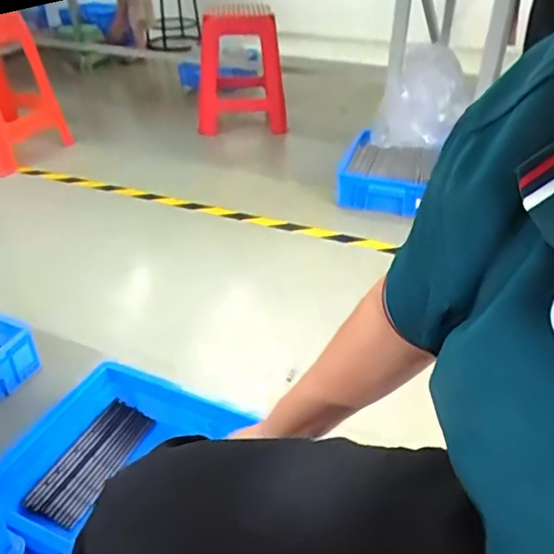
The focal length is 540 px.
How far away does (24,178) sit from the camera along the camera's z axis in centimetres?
214.7

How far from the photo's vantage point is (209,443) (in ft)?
1.305

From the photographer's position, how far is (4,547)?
69.4 centimetres

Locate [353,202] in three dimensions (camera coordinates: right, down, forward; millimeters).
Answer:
(223, -217, 1564)

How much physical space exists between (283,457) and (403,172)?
1.288 meters

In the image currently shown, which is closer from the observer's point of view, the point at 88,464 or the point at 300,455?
the point at 300,455

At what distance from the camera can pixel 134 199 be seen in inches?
80.16

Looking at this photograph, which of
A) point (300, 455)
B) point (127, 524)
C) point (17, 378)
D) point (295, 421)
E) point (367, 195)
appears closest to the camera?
point (127, 524)

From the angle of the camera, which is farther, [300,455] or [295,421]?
[295,421]

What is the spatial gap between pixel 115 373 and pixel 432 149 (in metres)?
1.149

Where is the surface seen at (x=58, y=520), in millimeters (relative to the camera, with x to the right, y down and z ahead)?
(-344, 384, 847)

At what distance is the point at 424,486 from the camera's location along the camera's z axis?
1.280 feet

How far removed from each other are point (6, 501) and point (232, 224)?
4.002 ft

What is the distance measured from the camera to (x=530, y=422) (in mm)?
227

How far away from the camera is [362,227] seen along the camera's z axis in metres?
1.564

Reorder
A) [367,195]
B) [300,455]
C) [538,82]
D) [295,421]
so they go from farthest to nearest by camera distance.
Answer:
[367,195] > [295,421] > [300,455] > [538,82]

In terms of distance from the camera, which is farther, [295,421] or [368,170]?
[368,170]

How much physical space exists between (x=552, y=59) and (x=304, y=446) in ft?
1.016

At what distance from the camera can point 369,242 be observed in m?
1.525

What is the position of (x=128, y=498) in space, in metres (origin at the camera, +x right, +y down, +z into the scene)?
(-0.099, 0.147, 0.357)

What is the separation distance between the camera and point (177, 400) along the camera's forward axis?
3.283ft

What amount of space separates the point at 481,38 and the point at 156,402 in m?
2.014

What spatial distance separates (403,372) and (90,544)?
0.307m
